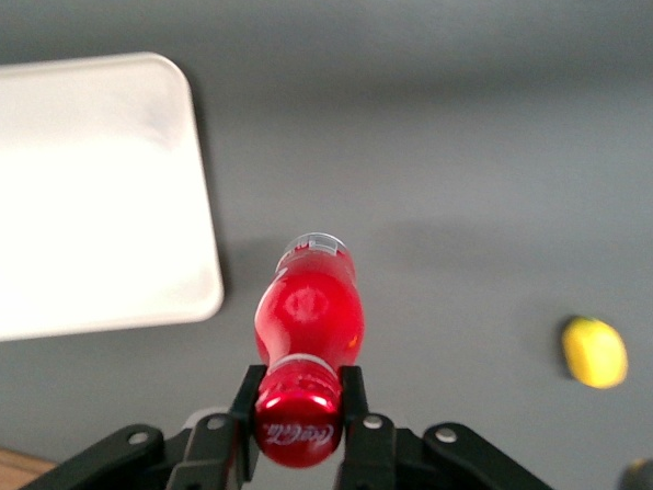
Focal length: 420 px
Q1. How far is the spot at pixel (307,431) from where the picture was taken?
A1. Maybe 0.121 metres.

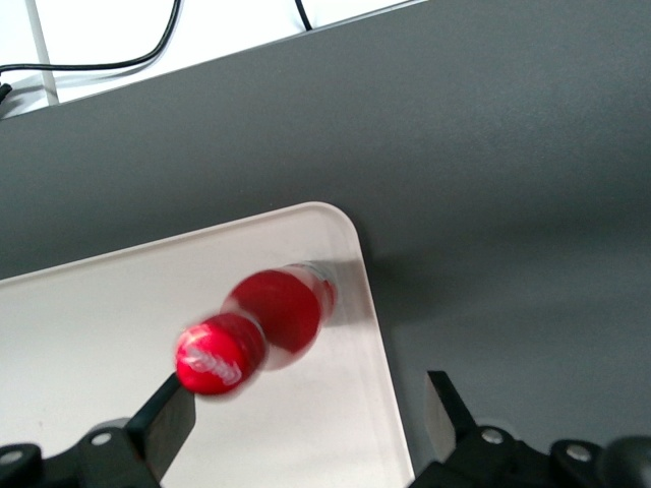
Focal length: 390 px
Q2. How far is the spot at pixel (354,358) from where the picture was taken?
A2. Maybe 0.306 metres.

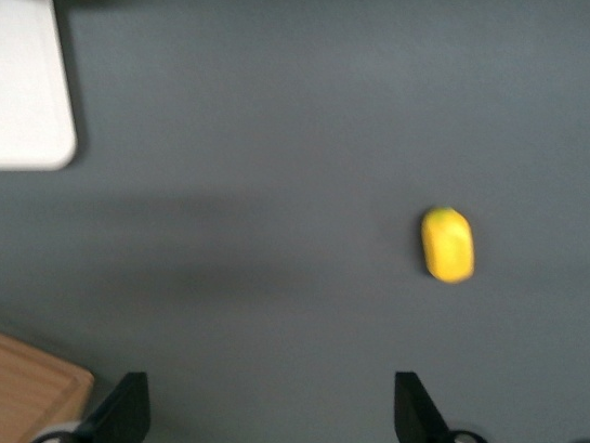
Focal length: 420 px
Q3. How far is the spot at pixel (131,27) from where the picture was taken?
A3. Maybe 0.415 metres.

